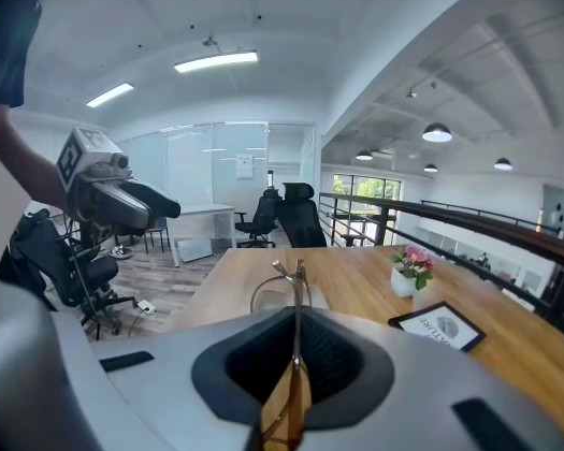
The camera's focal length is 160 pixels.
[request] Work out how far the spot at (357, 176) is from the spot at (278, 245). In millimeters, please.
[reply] Approximately 4331 millimeters.
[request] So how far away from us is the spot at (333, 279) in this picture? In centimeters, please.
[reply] That's 47.5 centimeters.
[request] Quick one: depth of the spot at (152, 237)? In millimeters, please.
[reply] It's roughly 2746 millimeters from the lens.
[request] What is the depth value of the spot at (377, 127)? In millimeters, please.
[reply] Depth: 4345 millimeters.
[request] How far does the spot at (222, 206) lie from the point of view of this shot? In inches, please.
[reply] About 104.4 inches.
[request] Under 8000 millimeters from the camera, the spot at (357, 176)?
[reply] yep
